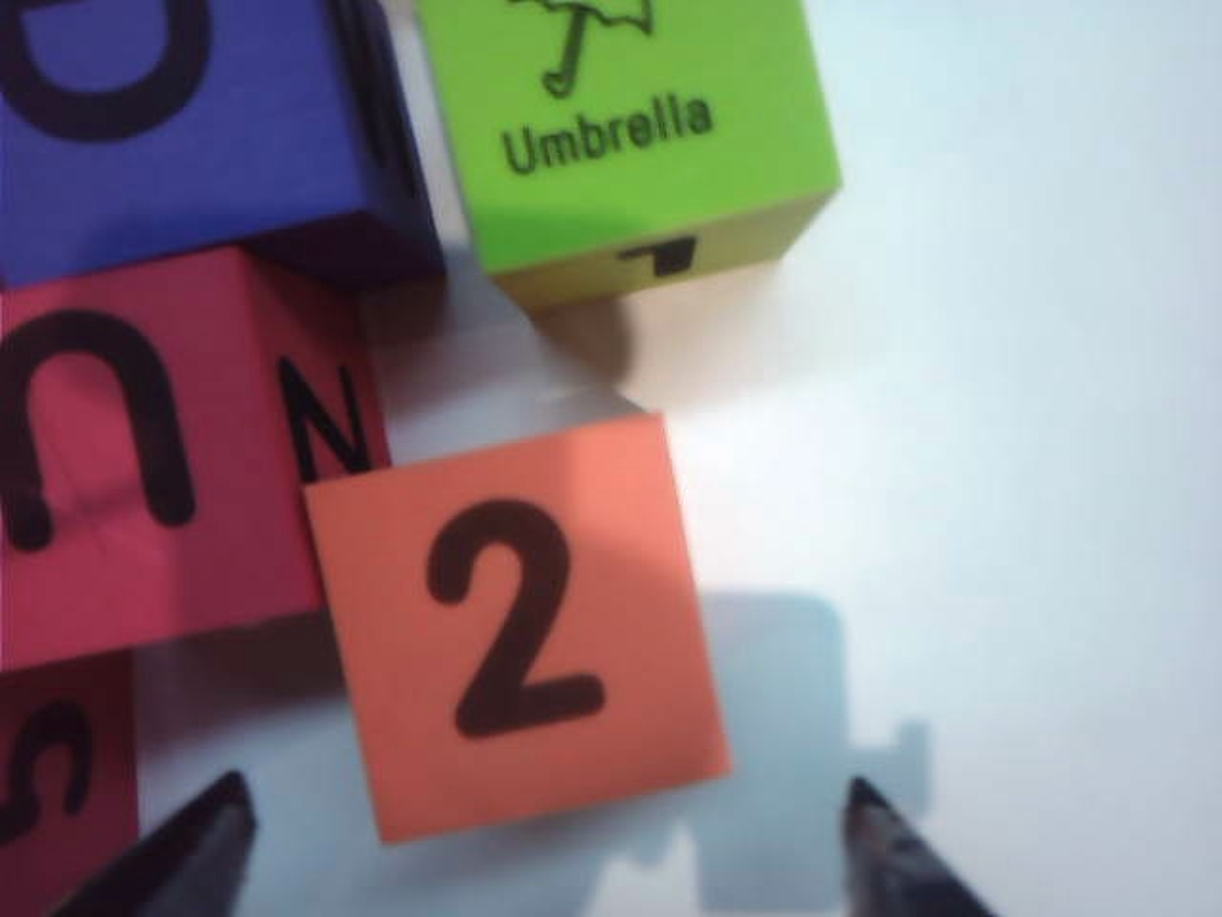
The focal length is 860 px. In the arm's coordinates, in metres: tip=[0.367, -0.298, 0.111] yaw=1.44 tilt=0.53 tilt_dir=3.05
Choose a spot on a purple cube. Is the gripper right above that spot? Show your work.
Purple cube: pixel (182, 125)
Spot straight below the gripper: (562, 745)
Error right in the picture ≈ -0.052 m
Error up in the picture ≈ 0.082 m
Picture right, in the arm's axes = (cos(yaw), sin(yaw)) = (cos(1.44), sin(1.44)) = (0.130, 0.991)
Picture up, in the arm's axes = (-sin(yaw), cos(yaw)) = (-0.991, 0.130)
Move = error right × picture right + error up × picture up = -0.052 × (0.130, 0.991) + 0.082 × (-0.991, 0.130) = (-0.088, -0.041) m
New position = tip + move = (0.367, -0.298) + (-0.088, -0.041) = (0.279, -0.339) m
Length of the move = √((-0.088)² + (-0.041)²) = 0.097 m
Lined up (within 0.02 m)? 0.097 ≥ 0.02, so no
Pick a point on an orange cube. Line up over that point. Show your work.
Orange cube: pixel (518, 627)
Spot straight below the gripper: (562, 745)
Error right in the picture ≈ -0.007 m
Error up in the picture ≈ 0.015 m
Picture right, in the arm's axes = (cos(yaw), sin(yaw)) = (cos(1.44), sin(1.44)) = (0.130, 0.991)
Picture up, in the arm's axes = (-sin(yaw), cos(yaw)) = (-0.991, 0.130)
Move = error right × picture right + error up × picture up = -0.007 × (0.130, 0.991) + 0.015 × (-0.991, 0.130) = (-0.016, -0.005) m
New position = tip + move = (0.367, -0.298) + (-0.016, -0.005) = (0.351, -0.303) m
Length of the move = √((-0.016)² + (-0.005)²) = 0.017 m
Lined up before the move (within 0.02 m)? 0.017 < 0.02, so yes
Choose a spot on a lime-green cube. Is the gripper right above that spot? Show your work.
Lime-green cube: pixel (631, 144)
Spot straight below the gripper: (562, 745)
Error right in the picture ≈ 0.007 m
Error up in the picture ≈ 0.081 m
Picture right, in the arm's axes = (cos(yaw), sin(yaw)) = (cos(1.44), sin(1.44)) = (0.130, 0.991)
Picture up, in the arm's axes = (-sin(yaw), cos(yaw)) = (-0.991, 0.130)
Move = error right × picture right + error up × picture up = 0.007 × (0.130, 0.991) + 0.081 × (-0.991, 0.130) = (-0.079, 0.017) m
New position = tip + move = (0.367, -0.298) + (-0.079, 0.017) = (0.288, -0.281) m
Length of the move = √((-0.079)² + 0.017²) = 0.081 m
Lined up (within 0.02 m)? 0.081 ≥ 0.02, so no
